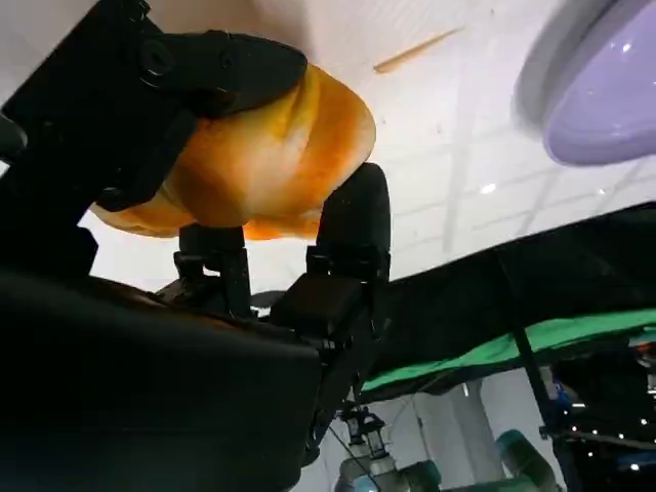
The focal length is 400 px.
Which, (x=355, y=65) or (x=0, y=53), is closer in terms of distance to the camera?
(x=0, y=53)

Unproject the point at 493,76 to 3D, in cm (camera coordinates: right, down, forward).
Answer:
(8.7, -9.2, 21.0)

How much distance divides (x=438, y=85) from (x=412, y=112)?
0.02m

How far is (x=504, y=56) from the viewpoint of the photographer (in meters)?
0.20

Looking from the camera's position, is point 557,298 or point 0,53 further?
point 557,298

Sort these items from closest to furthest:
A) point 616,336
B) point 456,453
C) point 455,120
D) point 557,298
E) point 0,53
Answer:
point 0,53 < point 455,120 < point 557,298 < point 616,336 < point 456,453

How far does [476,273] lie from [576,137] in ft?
1.97

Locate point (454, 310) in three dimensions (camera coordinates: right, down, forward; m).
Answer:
(0.256, 0.123, 0.819)

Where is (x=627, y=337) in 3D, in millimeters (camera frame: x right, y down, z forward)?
(896, 264, 1191)

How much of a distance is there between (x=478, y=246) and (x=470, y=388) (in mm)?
1315

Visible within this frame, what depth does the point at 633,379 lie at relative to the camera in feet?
10.05

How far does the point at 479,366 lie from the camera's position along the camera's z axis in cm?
109.9

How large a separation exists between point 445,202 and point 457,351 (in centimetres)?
53.0

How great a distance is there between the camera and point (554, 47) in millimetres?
199

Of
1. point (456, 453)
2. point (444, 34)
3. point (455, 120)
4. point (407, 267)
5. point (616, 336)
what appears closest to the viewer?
point (444, 34)

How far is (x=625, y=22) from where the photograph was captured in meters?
0.17

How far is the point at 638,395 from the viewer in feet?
10.04

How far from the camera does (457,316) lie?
813 millimetres

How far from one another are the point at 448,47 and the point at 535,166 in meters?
0.18

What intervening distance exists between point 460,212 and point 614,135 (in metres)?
0.14

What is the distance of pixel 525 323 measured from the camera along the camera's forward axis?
0.78 m

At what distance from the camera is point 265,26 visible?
0.15 metres

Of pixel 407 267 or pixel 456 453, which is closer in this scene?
pixel 407 267
